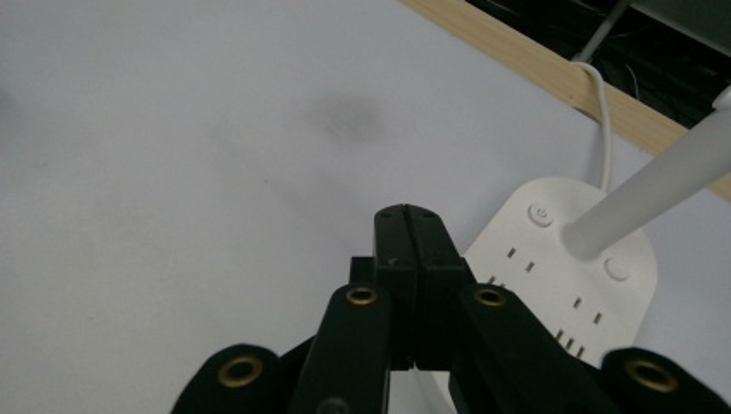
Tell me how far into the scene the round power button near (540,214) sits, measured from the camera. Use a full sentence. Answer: Looking through the camera, the round power button near (540,214) is about 237 millimetres away.
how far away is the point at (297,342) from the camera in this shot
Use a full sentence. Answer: Seen from the camera, the point at (297,342) lies at a depth of 212 millimetres.
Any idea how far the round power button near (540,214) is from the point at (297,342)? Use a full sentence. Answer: The actual distance between the round power button near (540,214) and the point at (297,342) is close to 167 millimetres.
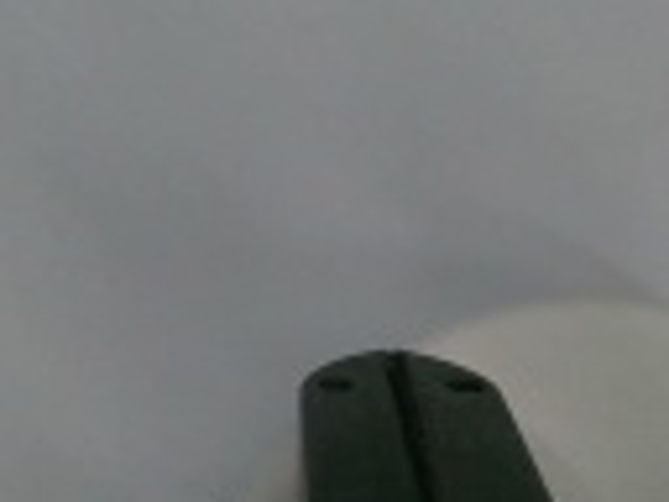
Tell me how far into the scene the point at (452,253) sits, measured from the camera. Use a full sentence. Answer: Looking through the camera, the point at (452,253) is about 168 millimetres away.
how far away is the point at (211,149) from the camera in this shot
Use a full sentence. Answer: Seen from the camera, the point at (211,149) lies at a depth of 162 millimetres.
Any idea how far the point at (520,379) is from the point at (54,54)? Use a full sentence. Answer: The actual distance between the point at (520,379) and the point at (54,54) is close to 78 millimetres.
